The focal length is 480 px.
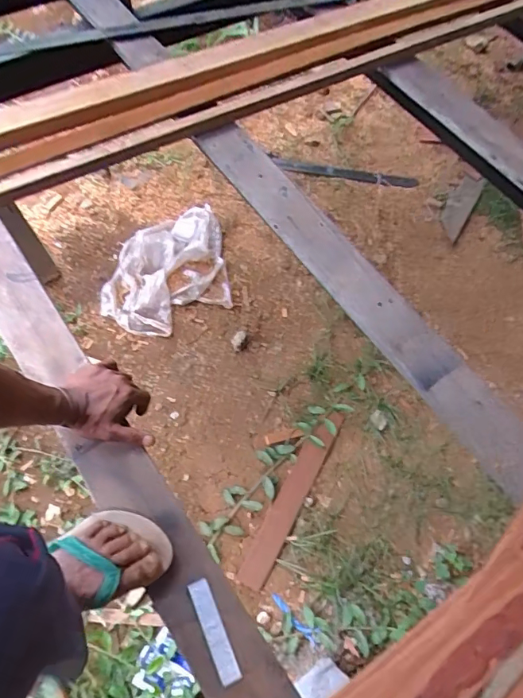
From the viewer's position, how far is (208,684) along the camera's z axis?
57.0 cm

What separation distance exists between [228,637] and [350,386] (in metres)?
1.127

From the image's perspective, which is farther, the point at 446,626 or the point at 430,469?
the point at 430,469

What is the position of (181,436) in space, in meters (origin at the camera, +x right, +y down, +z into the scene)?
(-0.255, 0.278, 1.543)

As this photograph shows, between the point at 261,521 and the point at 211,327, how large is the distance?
2.209 ft

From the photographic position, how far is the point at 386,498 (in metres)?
1.497

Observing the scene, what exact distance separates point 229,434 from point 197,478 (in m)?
0.170

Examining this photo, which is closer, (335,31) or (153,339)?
(335,31)

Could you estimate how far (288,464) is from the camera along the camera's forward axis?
1536mm

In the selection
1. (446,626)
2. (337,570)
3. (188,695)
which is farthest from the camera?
(337,570)

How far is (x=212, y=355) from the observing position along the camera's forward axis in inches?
66.10

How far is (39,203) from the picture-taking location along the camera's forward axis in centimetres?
195.2

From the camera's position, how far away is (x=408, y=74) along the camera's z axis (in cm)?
109.5

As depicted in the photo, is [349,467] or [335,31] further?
[349,467]

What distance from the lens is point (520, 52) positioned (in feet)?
7.197

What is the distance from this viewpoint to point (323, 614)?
134.1 cm

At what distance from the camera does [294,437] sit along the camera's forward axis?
1.567 metres

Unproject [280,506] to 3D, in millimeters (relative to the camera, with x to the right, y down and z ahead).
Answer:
(60, 484, 1481)

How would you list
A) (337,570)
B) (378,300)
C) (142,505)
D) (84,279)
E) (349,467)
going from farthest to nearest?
(84,279) → (349,467) → (337,570) → (378,300) → (142,505)

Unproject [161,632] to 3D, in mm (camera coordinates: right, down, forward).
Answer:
(-272, 773, 1317)

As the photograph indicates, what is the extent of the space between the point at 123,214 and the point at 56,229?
27.3 centimetres

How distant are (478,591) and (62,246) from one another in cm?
173.3

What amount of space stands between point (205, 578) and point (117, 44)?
1207 millimetres
